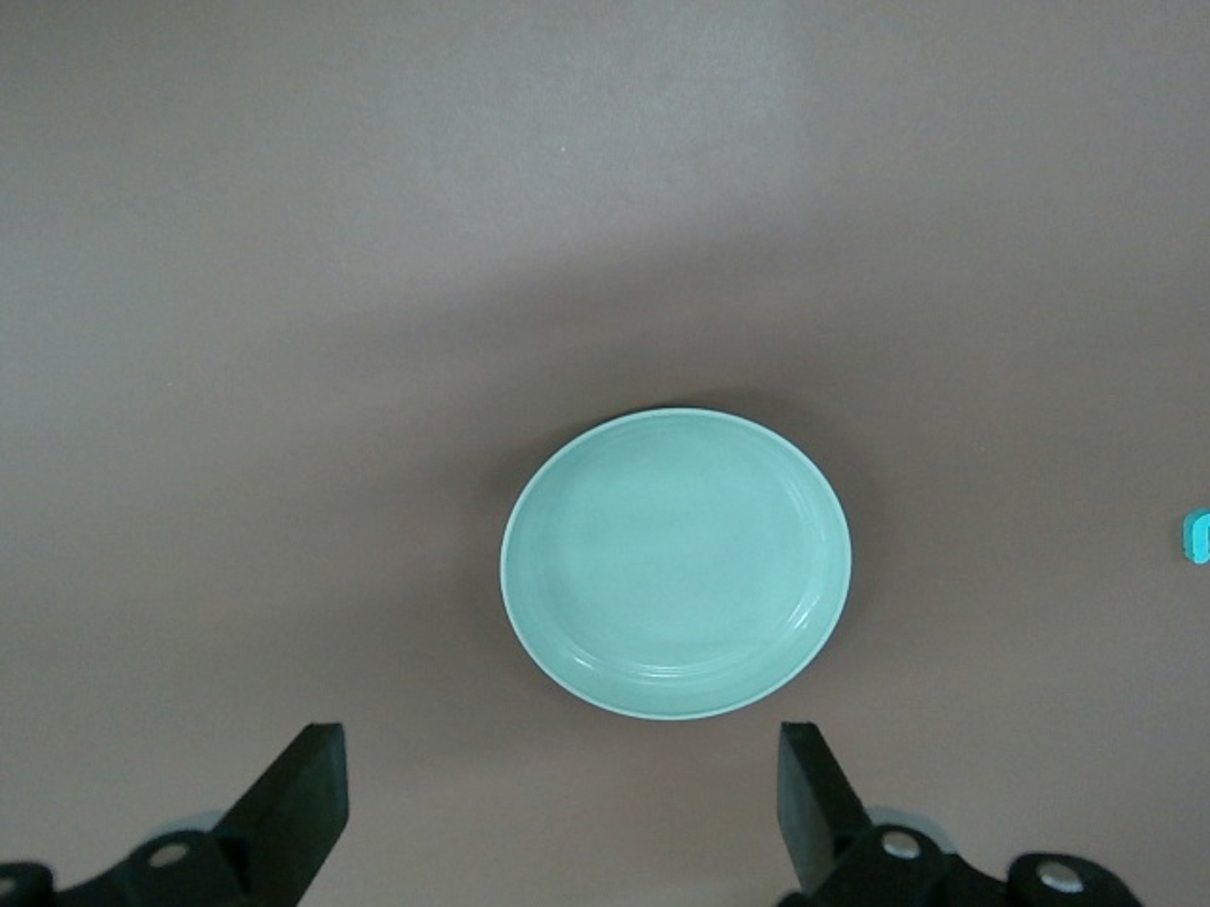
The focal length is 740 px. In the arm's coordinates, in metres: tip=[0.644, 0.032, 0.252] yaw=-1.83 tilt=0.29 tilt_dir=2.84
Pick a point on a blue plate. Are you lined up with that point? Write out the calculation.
Blue plate: pixel (677, 556)
Going straight down, the gripper lands at: (596, 402)
Error right in the image ≈ 0.046 m
Error up in the image ≈ -0.092 m
Image right, in the arm's axes = (cos(yaw), sin(yaw)) = (cos(-1.83), sin(-1.83)) = (-0.256, -0.967)
Image up, in the arm's axes = (-sin(yaw), cos(yaw)) = (0.967, -0.256)
Move = error right · image right + error up · image up = 0.046 · (-0.256, -0.967) + (-0.092) · (0.967, -0.256) = (-0.101, -0.021) m
Goal = tip + move = (0.644, 0.032) + (-0.101, -0.021) = (0.543, 0.011) m
Length of the move = √((-0.101)² + (-0.021)²) = 0.103 m
Lined up (within 0.02 m)? 0.103 ≥ 0.02, so no
